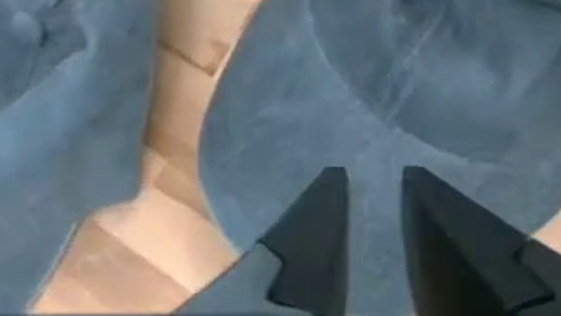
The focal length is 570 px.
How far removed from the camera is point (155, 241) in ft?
0.92

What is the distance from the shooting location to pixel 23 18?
272 millimetres

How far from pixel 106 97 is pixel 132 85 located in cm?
1.2

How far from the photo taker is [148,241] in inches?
11.03

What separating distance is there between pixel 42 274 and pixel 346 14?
0.626 feet

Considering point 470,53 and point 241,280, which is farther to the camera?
point 470,53

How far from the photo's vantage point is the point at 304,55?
212 mm

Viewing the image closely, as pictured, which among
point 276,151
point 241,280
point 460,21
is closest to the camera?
point 241,280

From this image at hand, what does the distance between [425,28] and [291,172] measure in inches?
3.05

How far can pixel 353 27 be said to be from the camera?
0.20m

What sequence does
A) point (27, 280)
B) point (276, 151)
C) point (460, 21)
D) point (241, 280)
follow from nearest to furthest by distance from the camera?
point (241, 280), point (460, 21), point (276, 151), point (27, 280)

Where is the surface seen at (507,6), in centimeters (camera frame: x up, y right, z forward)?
(4.6, 7.0, 16.6)

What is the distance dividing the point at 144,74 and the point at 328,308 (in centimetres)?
19.8

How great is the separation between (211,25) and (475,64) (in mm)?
135

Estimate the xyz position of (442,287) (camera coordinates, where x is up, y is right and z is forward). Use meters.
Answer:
(-0.019, 0.024, 0.084)

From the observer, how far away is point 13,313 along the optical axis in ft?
0.94

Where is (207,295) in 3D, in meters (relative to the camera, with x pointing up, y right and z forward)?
(-0.015, -0.008, 0.065)

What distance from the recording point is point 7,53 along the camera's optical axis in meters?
0.28

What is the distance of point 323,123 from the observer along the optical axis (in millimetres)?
215

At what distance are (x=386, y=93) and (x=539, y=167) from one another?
0.06 metres

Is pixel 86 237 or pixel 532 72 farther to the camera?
pixel 86 237

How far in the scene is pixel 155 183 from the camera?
27.7 cm
